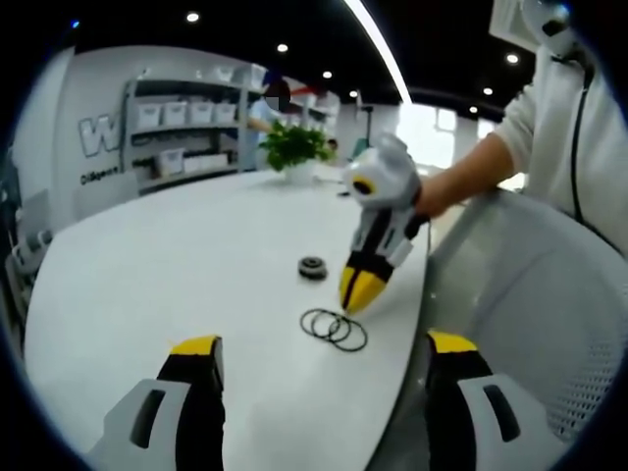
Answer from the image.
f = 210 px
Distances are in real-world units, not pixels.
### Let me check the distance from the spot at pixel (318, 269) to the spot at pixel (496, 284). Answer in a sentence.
The distance separating the spot at pixel (318, 269) and the spot at pixel (496, 284) is roughly 24 cm.

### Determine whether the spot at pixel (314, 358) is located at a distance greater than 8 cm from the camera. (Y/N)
Y.

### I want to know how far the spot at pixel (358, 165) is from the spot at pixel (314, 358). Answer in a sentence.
The spot at pixel (358, 165) and the spot at pixel (314, 358) are 20 cm apart.

